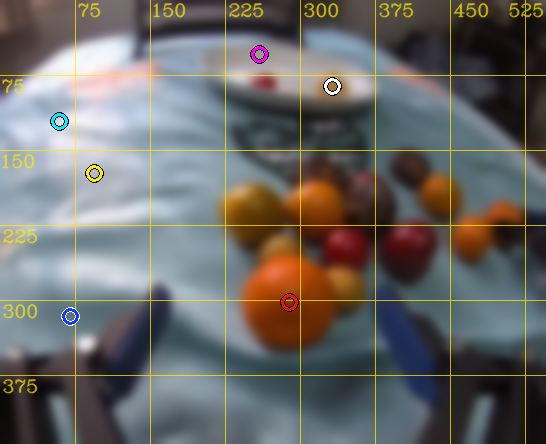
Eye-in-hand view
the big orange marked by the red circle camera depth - 120 mm
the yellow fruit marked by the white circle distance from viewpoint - 318 mm
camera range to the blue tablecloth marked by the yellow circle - 210 mm
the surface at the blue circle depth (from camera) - 129 mm
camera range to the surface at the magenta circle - 429 mm
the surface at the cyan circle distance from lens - 256 mm
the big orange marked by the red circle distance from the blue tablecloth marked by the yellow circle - 200 mm
